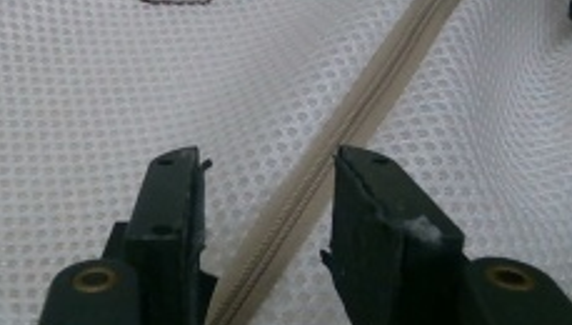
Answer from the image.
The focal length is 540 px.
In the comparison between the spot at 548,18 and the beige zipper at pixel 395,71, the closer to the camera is the beige zipper at pixel 395,71.
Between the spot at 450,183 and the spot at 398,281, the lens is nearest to the spot at 398,281.
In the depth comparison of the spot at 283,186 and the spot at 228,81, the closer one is the spot at 283,186.
